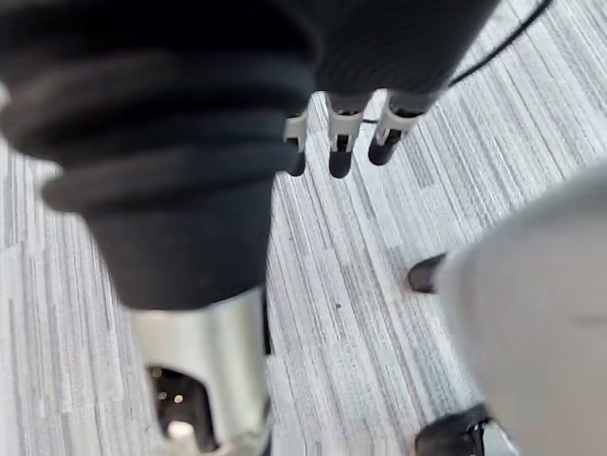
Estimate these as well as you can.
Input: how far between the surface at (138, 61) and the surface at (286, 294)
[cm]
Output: Around 52 centimeters.
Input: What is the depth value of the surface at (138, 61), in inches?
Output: The depth is 3 inches.
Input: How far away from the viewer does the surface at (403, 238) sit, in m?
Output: Approximately 0.52 meters.
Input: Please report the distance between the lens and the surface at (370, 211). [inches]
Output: The surface at (370, 211) sits about 22 inches away.
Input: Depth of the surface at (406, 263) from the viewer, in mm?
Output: Its depth is about 512 millimeters.
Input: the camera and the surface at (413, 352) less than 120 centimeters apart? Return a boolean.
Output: true
